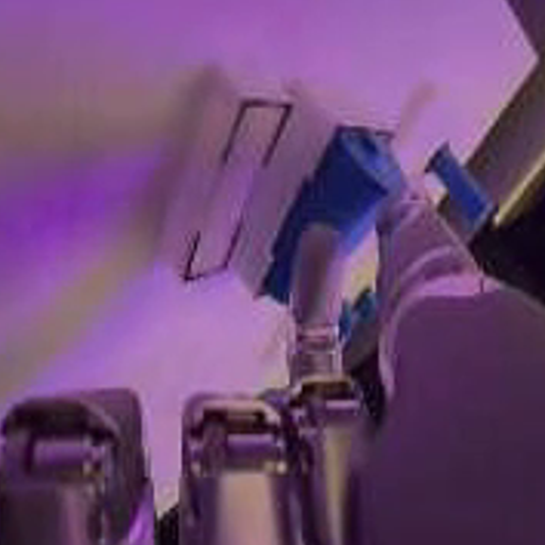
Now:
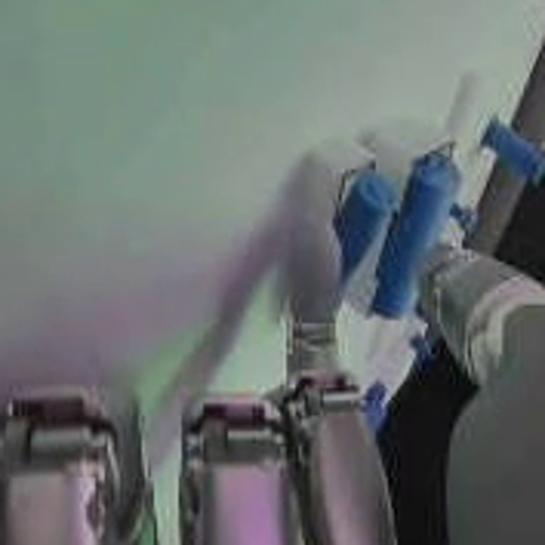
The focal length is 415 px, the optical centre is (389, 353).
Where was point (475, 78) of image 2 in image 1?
[434, 90]
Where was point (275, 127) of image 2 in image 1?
[183, 12]
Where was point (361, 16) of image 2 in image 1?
out of view
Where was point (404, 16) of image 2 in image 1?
out of view
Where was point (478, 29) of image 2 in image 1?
[449, 36]
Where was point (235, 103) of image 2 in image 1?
out of view
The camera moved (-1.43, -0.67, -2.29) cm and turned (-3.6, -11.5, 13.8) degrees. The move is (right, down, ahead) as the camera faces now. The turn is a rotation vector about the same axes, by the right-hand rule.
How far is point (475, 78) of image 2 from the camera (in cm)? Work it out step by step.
In image 1: (434, 90)
Lens distortion: too large to triangulate
Depth ≈ 20.6 cm
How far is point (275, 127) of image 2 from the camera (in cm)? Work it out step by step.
In image 1: (183, 12)
Lens distortion: too large to triangulate
Depth ≈ 10.3 cm
